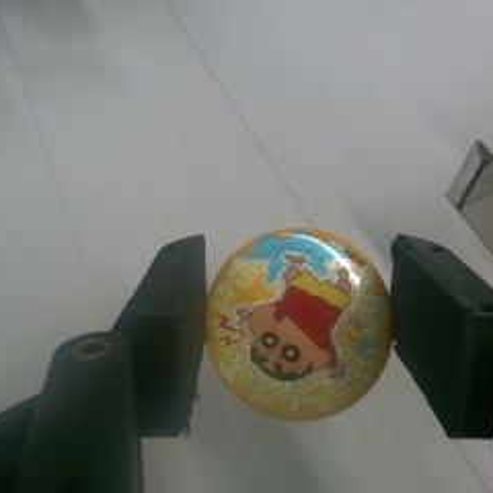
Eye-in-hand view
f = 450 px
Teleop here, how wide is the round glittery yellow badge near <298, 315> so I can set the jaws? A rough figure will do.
4 cm
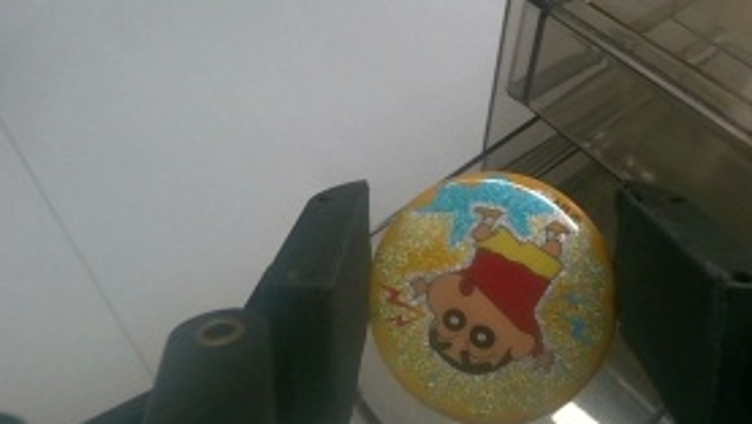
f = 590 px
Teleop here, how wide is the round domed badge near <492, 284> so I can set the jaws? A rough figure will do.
4 cm
